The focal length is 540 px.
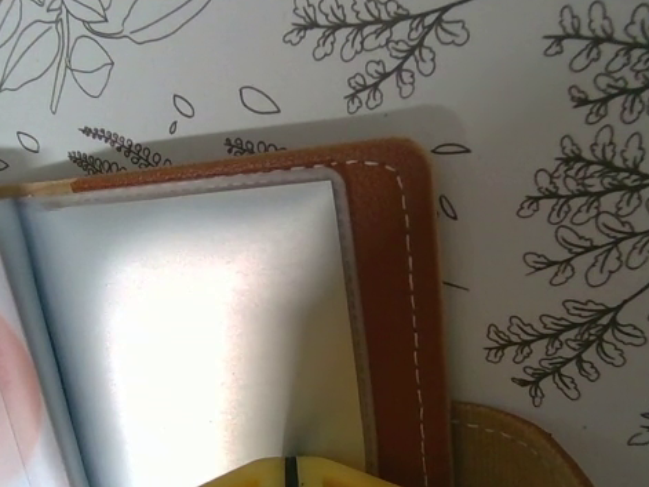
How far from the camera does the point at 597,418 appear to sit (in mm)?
78

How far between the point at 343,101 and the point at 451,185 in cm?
1.9

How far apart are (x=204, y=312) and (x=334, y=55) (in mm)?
44

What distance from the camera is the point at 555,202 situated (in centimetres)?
7.4

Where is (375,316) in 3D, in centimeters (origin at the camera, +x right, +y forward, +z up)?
(0.7, 7.8, -1.1)

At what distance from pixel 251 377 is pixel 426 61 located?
5.4 centimetres

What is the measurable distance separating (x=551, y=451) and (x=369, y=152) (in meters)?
0.05

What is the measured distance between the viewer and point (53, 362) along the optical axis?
96mm

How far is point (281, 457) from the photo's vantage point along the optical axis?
8.7 centimetres

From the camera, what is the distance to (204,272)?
8.4 centimetres

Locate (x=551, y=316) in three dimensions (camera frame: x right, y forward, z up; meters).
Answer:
(0.032, 0.077, -0.010)

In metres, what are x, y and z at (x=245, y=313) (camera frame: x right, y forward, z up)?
(-0.012, 0.084, -0.011)

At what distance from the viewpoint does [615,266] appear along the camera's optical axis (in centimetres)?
7.3

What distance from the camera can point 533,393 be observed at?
3.16 inches

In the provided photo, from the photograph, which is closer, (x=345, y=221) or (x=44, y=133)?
(x=345, y=221)

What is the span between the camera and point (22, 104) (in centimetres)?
9.6

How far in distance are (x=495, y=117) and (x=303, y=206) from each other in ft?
0.09

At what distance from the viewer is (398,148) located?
0.245 feet

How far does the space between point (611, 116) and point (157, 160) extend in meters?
0.07
